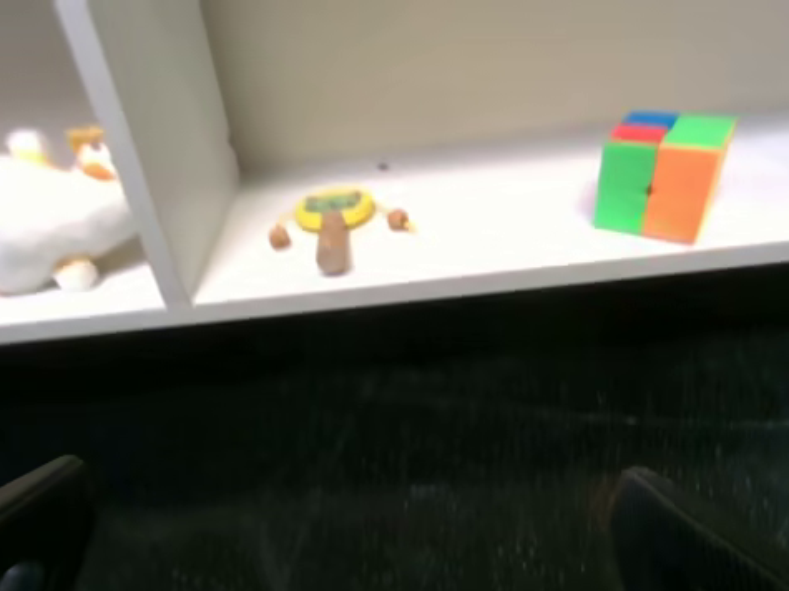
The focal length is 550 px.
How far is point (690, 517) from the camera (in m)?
0.078
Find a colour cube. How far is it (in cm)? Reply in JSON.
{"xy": [666, 146], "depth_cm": 25.6}
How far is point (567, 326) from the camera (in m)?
0.364
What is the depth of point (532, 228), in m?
0.303
